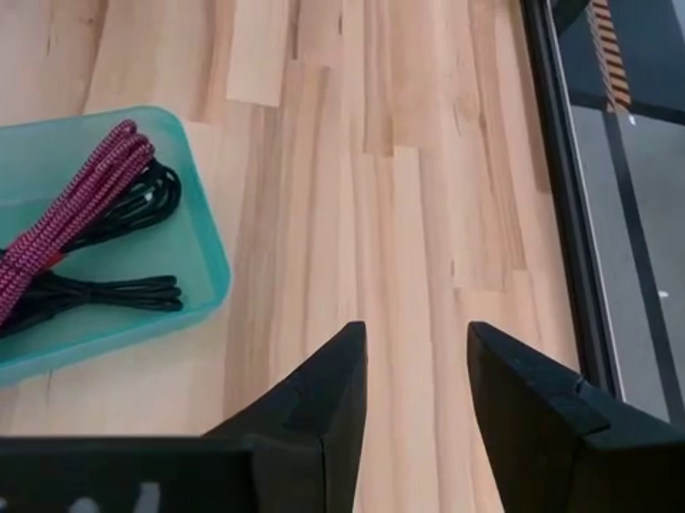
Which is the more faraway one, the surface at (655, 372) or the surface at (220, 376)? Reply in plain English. The surface at (655, 372) is further.
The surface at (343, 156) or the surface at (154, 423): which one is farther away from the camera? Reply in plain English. The surface at (343, 156), it's more distant.
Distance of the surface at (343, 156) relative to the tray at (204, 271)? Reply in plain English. approx 14.2 cm
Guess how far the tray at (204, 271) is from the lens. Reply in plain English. About 31.6 cm.
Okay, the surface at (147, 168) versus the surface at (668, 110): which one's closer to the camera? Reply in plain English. The surface at (147, 168), by the look of it.
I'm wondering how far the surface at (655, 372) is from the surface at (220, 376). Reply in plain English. Roughly 152.1 cm in a straight line.
